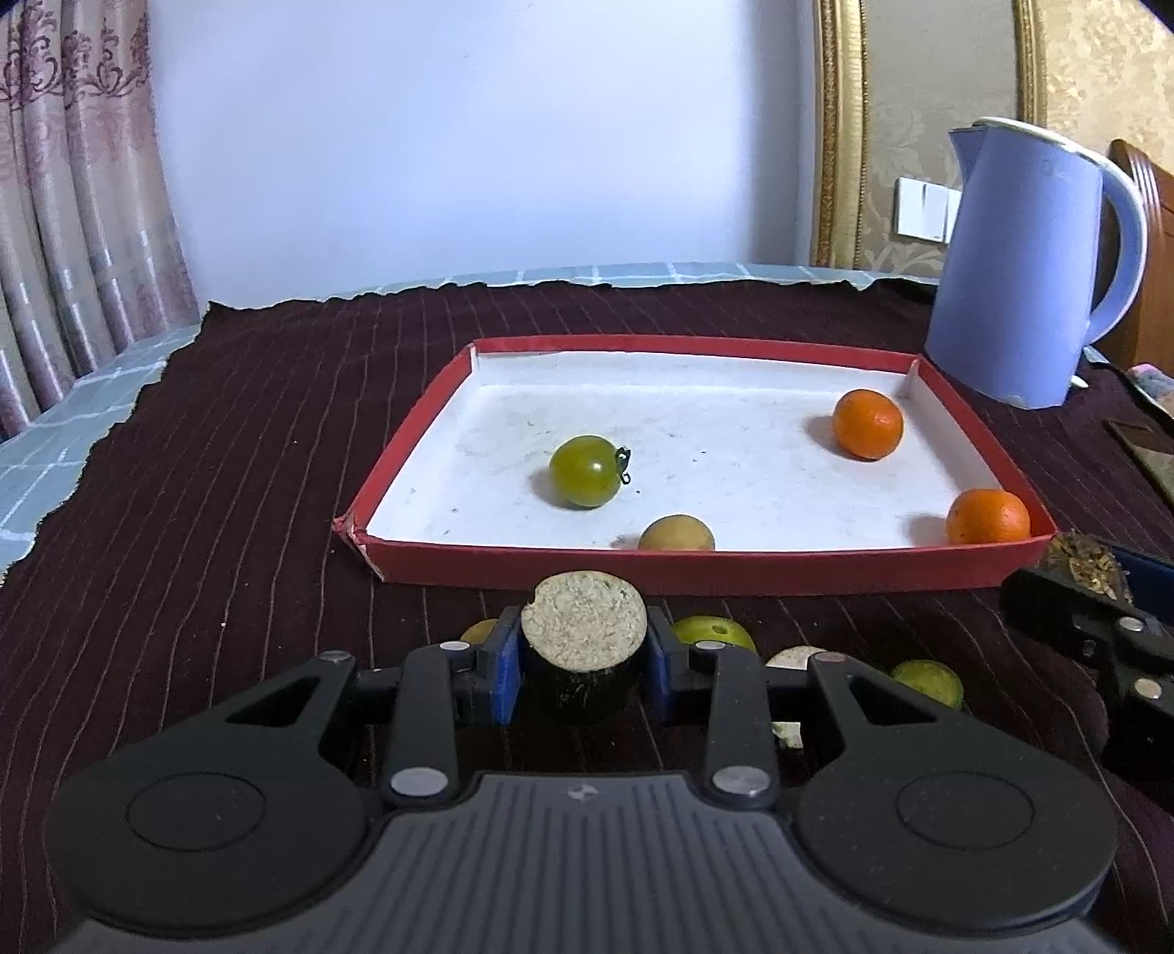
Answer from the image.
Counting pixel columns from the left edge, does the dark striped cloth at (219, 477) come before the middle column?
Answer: Yes
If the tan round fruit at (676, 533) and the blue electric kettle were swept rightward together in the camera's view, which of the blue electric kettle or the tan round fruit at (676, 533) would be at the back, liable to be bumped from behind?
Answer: The tan round fruit
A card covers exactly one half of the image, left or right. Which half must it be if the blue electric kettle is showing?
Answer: Left
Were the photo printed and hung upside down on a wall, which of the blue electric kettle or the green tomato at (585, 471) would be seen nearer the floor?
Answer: The blue electric kettle
